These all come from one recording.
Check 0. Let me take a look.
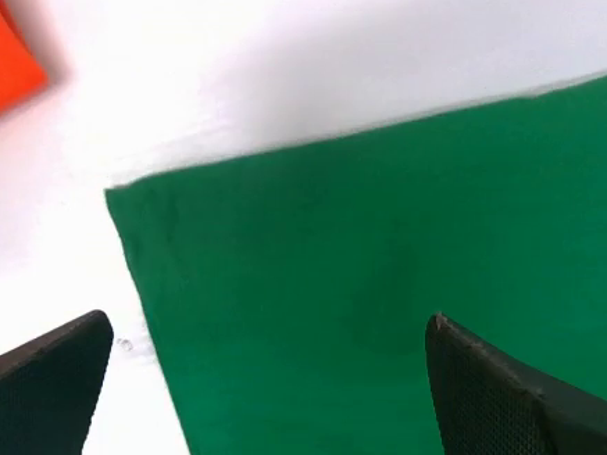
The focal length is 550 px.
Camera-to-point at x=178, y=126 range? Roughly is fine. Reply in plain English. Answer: Roughly 229 mm.
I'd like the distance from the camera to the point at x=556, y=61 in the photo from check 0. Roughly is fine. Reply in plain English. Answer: It's roughly 233 mm from the lens.
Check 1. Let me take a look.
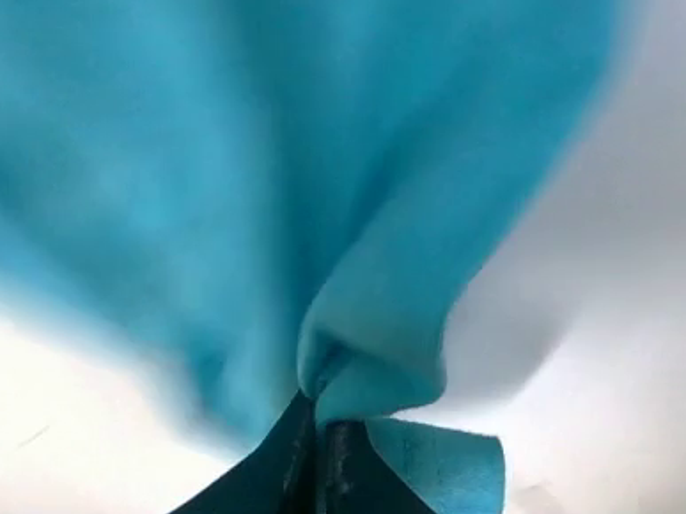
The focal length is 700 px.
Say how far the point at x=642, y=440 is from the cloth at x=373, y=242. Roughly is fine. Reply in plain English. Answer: Around 93 mm.
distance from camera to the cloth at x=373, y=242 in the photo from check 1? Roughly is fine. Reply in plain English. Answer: 146 mm or so.
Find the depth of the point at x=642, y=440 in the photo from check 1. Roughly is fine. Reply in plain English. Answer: 176 mm from the camera.
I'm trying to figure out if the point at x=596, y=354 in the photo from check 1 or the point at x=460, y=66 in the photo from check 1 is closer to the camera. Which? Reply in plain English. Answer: The closer one is the point at x=460, y=66 in the photo from check 1.
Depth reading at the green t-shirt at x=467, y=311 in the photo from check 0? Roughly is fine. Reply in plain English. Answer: Roughly 243 mm.
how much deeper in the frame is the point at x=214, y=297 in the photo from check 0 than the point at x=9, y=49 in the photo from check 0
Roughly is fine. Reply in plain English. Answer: I'd say 34 mm.
